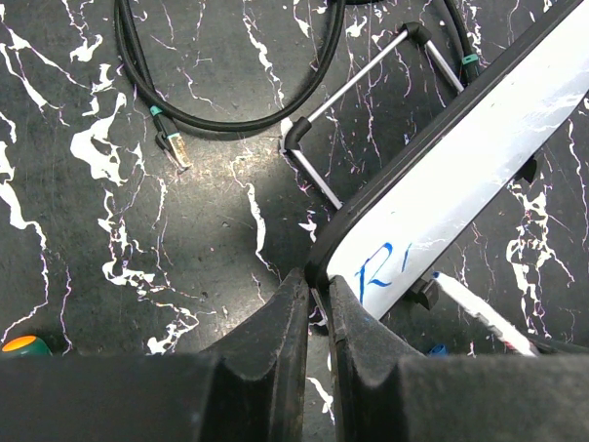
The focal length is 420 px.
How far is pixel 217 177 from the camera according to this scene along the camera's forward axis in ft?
0.969

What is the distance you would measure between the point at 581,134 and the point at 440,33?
0.180 metres

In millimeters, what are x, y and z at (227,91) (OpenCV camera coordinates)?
(-46, -90, 297)

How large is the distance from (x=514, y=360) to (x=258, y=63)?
30.0cm

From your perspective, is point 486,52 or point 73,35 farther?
point 486,52

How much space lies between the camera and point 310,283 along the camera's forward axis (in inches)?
5.21

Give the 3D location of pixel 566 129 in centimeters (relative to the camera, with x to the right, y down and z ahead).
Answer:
(26.1, -8.8, 38.6)

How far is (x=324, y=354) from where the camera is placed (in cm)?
31.8

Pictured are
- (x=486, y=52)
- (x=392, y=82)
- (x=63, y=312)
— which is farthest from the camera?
(x=486, y=52)

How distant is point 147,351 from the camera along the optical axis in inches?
11.11

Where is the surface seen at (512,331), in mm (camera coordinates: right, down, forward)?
(123, 62, 228)

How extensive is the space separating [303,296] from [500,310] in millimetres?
313

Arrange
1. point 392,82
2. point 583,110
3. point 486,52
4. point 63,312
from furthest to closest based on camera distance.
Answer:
point 583,110 → point 486,52 → point 392,82 → point 63,312

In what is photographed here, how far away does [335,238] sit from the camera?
12.1cm

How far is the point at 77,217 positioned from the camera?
0.271m

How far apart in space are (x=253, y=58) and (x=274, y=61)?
0.016 metres

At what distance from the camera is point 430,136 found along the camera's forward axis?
12.8cm

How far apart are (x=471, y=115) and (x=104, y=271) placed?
0.237m

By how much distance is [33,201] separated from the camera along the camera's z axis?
0.264 m

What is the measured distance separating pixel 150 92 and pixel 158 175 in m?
0.052

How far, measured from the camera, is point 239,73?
0.299 meters

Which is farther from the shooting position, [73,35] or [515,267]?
[515,267]

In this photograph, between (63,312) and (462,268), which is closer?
(63,312)
